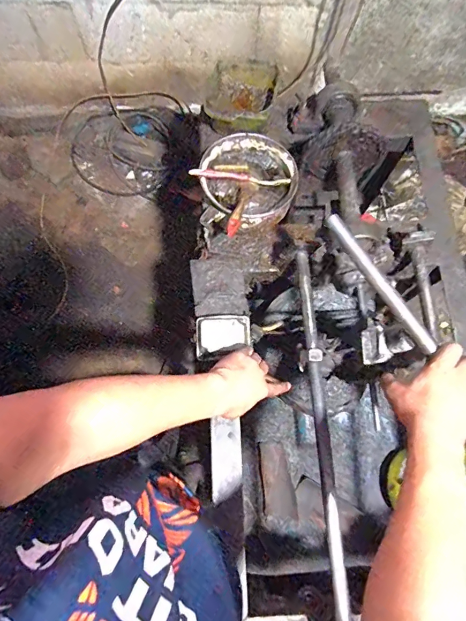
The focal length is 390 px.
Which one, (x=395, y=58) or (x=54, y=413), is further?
(x=395, y=58)

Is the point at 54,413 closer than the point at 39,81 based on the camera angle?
Yes

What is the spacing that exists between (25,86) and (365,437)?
5.532ft

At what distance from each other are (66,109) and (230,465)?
1.533 meters

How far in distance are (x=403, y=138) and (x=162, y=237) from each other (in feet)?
3.133

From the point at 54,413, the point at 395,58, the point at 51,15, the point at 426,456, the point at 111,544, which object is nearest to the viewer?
the point at 111,544

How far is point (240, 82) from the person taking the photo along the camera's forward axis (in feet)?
2.655

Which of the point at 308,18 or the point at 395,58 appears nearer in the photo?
the point at 308,18

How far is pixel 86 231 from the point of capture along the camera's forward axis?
1513 millimetres

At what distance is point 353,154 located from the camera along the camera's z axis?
720 millimetres

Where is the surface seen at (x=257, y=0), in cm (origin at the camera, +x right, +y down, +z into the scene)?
(7.7, -96.3, 121.8)

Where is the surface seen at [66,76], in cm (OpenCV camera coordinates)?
(-60.5, -85.2, 142.6)

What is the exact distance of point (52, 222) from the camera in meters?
1.481

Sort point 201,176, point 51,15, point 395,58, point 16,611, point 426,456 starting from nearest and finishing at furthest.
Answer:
point 16,611
point 426,456
point 201,176
point 51,15
point 395,58

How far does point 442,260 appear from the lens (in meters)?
0.752

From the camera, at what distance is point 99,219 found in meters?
1.539

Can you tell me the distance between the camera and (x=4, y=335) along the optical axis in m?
1.274

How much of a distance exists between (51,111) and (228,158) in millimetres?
1185

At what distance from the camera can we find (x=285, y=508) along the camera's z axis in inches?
39.04

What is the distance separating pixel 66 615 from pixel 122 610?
0.054 metres

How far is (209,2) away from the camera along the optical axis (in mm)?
1229

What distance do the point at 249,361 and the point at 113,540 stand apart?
0.306 metres

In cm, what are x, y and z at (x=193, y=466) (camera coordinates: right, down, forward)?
(-6.3, 25.1, 63.0)
